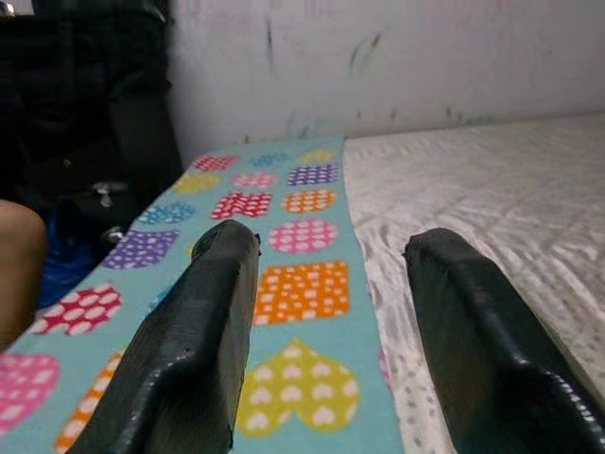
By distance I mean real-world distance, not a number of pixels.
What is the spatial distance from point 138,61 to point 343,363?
948 millimetres

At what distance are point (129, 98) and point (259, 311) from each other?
782 millimetres

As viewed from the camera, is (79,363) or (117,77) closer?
(79,363)

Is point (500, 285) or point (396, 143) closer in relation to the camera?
point (500, 285)

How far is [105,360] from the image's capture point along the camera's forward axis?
465mm

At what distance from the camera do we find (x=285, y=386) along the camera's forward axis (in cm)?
39.2

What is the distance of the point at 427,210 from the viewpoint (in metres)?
0.734

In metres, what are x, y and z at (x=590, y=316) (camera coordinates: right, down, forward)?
(0.316, 0.101, 0.428)

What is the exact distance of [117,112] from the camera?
1.015 m

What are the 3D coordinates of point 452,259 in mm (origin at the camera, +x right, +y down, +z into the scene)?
(30, 7, 79)

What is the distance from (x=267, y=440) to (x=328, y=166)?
78.3 cm

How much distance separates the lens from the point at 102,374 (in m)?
0.444

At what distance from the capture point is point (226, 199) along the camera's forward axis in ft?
2.958

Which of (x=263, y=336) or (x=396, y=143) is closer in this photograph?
(x=263, y=336)

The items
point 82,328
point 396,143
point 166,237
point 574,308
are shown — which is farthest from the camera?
point 396,143

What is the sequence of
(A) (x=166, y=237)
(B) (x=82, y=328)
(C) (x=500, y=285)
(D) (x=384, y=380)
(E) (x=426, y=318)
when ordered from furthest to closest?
(A) (x=166, y=237) > (B) (x=82, y=328) > (D) (x=384, y=380) > (E) (x=426, y=318) > (C) (x=500, y=285)

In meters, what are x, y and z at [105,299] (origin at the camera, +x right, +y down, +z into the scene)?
(-0.302, 0.114, 0.591)

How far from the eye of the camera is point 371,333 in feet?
1.468

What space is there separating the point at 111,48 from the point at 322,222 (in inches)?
27.41

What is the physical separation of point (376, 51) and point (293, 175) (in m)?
0.559

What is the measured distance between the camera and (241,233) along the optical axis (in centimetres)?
9.0

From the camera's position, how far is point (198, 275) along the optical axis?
0.070m

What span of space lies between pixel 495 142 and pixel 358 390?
0.935m
